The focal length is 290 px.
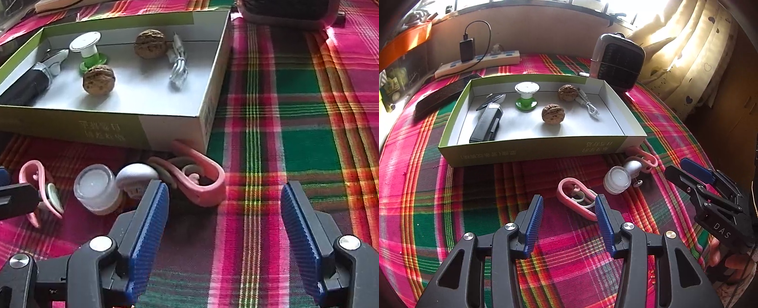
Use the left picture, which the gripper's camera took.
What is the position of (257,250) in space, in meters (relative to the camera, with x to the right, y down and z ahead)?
(0.035, 0.052, 0.144)

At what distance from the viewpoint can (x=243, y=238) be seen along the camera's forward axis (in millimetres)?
150

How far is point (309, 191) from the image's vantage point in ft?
0.523

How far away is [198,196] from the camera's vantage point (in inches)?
6.15

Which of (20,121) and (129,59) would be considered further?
(129,59)

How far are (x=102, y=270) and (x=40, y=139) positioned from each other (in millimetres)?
190

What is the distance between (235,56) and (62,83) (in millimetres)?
181

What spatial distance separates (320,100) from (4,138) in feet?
0.946

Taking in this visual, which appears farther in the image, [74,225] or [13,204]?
[74,225]

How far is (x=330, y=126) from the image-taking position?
0.187 meters

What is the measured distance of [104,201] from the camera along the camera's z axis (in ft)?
0.535

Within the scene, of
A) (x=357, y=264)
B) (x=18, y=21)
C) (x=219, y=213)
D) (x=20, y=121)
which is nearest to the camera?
(x=357, y=264)

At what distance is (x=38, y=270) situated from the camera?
2.95 inches

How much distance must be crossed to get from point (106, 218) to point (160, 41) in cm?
17.1

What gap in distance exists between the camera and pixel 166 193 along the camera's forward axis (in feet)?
0.394

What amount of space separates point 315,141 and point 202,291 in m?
0.120

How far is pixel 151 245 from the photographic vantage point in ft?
0.309

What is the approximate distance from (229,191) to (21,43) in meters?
0.390

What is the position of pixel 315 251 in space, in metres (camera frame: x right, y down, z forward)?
(0.035, 0.029, 0.074)

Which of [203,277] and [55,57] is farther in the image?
[55,57]

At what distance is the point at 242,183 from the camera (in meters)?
0.173

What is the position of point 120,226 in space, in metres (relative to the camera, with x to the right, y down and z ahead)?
(-0.023, 0.025, 0.093)

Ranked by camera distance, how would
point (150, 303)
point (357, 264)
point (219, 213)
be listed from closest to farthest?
1. point (357, 264)
2. point (150, 303)
3. point (219, 213)
